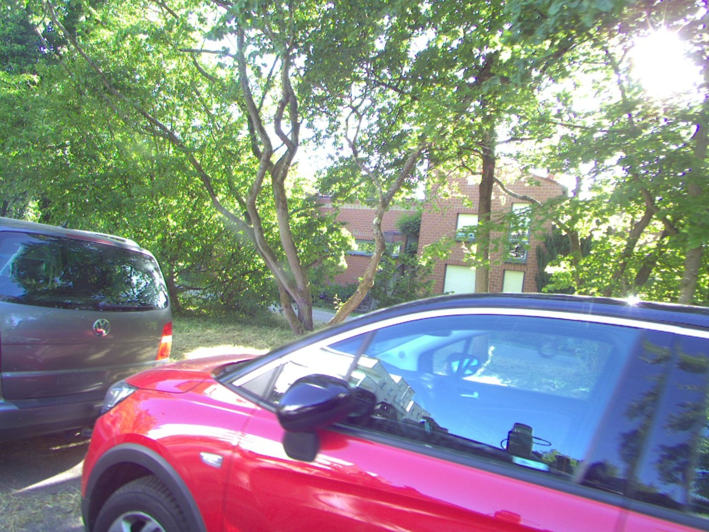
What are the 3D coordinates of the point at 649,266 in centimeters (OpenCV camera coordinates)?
(560, 2, 862)

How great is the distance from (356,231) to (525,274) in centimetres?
940

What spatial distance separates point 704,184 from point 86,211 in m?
8.99

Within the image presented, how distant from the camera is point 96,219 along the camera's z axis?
8251mm

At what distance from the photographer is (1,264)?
2528 mm

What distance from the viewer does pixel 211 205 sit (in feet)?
30.6

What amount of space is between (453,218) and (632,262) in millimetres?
12271

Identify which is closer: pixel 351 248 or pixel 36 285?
pixel 36 285

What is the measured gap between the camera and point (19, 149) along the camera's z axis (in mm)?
6847

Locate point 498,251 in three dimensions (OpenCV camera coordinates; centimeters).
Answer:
(154, -15, 479)

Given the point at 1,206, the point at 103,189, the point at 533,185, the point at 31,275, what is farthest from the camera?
the point at 1,206

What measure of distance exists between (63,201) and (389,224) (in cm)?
1715

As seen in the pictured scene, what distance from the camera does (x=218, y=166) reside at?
8934mm

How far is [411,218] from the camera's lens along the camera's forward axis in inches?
851

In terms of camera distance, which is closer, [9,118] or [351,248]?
[9,118]

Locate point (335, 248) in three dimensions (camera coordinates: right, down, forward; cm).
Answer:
(-48, -40, 1085)

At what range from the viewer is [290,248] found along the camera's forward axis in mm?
8518

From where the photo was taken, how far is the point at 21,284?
255 centimetres

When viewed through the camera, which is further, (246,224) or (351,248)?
(351,248)

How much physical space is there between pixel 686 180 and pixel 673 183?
0.43 feet

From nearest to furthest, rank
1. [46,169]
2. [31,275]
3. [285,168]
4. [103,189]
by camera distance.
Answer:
[31,275] < [285,168] < [46,169] < [103,189]

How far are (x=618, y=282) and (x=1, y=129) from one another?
1107 centimetres

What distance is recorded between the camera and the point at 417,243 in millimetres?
21970
